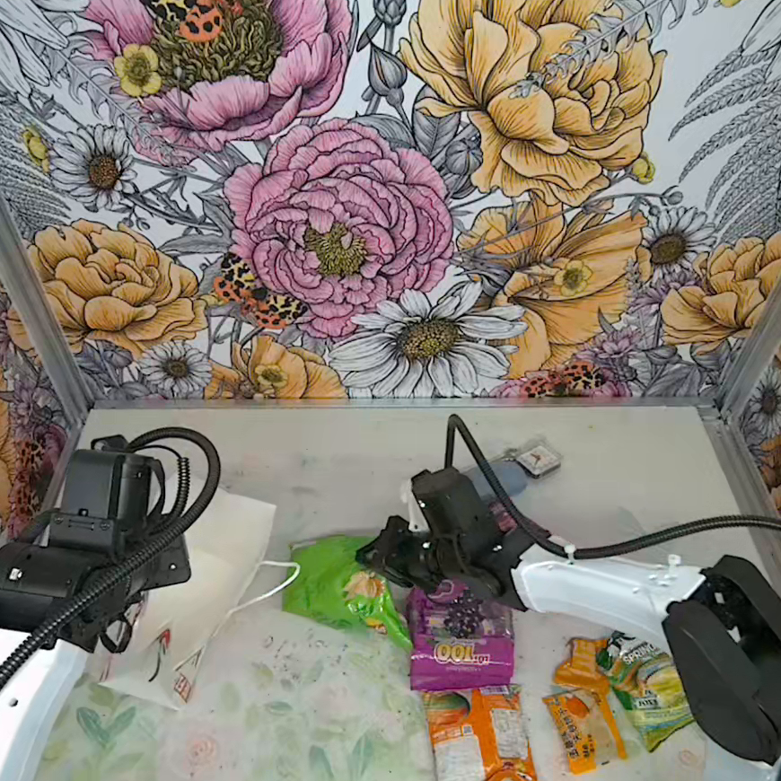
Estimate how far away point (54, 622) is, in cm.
43.8
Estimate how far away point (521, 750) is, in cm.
83.2
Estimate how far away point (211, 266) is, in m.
1.05
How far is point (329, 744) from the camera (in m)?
0.85
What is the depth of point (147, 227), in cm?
99.9
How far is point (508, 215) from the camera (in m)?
1.00
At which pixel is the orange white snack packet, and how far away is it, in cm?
(481, 743), 81.5 cm
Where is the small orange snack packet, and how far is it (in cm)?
(583, 717), 86.2 cm
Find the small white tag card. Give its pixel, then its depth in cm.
(537, 460), 112.5 cm
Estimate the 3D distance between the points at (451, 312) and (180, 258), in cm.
43.4
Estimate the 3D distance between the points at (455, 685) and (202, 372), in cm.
69.7
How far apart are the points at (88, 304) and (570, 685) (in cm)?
92.6
